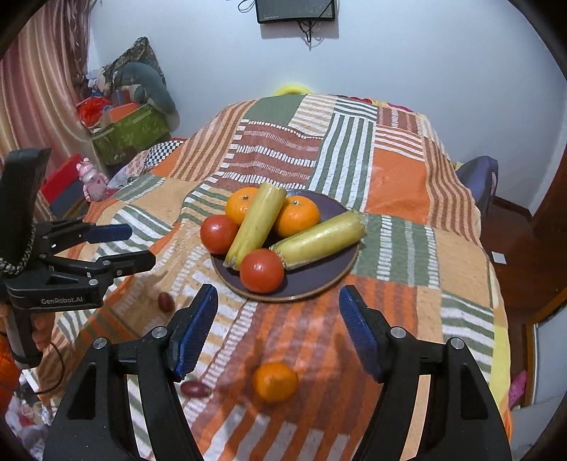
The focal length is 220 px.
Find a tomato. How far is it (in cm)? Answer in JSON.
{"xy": [260, 266], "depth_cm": 21.4}
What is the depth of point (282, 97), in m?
0.494
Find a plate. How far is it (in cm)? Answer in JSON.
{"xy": [312, 279], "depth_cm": 23.3}
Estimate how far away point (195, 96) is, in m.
1.186
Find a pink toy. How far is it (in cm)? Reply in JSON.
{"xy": [95, 181], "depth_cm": 68.2}
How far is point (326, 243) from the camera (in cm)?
23.5
